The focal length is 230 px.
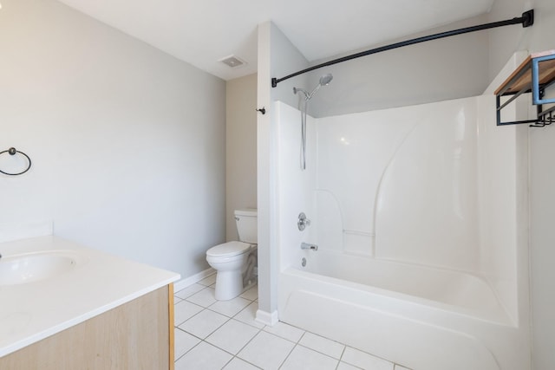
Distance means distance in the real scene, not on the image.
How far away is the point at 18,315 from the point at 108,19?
6.84 feet

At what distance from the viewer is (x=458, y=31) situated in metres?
1.25

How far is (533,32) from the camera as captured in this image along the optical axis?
1.11 metres

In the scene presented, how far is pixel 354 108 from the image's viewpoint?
7.38 feet

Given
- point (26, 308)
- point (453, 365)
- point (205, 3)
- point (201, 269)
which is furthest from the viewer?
point (201, 269)

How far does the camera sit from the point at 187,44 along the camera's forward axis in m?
2.11

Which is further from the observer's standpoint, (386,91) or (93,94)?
(386,91)

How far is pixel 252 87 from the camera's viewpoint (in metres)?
2.70

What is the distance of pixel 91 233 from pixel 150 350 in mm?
1332

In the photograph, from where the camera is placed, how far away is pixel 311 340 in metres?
1.61

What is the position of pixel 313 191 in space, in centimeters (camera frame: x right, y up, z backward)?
(38, -7, -239)

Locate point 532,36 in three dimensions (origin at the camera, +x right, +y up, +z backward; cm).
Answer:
(126, 73, -112)

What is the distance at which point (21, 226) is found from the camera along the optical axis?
1.39 meters

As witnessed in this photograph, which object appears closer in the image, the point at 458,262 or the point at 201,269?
the point at 458,262

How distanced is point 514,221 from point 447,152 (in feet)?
2.57

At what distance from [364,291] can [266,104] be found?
1.53 metres

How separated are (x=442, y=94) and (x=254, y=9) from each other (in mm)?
1644

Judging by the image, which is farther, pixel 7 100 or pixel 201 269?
pixel 201 269

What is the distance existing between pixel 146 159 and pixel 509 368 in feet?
9.18

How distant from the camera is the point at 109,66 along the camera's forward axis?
1818 millimetres

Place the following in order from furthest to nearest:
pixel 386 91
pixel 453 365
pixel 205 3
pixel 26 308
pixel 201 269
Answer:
pixel 201 269 → pixel 386 91 → pixel 205 3 → pixel 453 365 → pixel 26 308

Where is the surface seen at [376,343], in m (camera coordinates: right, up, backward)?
(0.64, -1.02, -1.46)

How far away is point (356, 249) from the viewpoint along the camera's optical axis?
86.5 inches
